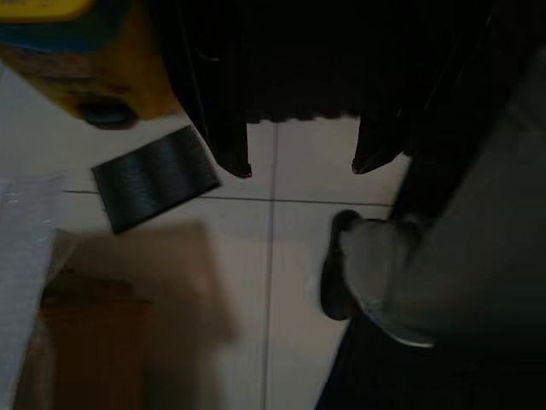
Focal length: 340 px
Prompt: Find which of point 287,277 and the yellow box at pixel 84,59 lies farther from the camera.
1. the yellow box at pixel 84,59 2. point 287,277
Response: 2.

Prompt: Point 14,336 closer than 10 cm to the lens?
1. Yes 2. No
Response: 2.

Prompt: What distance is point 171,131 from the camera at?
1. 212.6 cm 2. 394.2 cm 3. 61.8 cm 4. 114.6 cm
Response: 3.

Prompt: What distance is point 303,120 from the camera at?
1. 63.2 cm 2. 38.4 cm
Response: 1.

